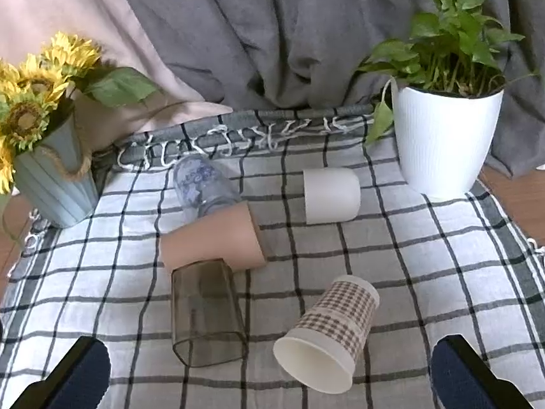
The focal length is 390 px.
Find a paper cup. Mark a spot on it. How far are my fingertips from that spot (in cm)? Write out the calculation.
Where the fingertips would meet: pixel (273, 334), depth: about 12.9 cm
Paper cup: pixel (331, 332), depth: about 29.9 cm
Ahead = object depth - fingertip depth = 29.9 - 12.9 = 17.0 cm
Right of the fingertips: about 4.7 cm
Down from the fingertips: about 4.7 cm
Distance = sqrt(ahead^2 + right^2 + down^2) = sqrt(17.0^2 + 4.7^2 + 4.7^2) = 18.3 cm
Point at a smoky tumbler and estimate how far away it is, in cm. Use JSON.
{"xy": [206, 313], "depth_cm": 34.8}
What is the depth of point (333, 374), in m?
0.302
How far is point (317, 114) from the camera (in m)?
0.590
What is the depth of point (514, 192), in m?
0.462
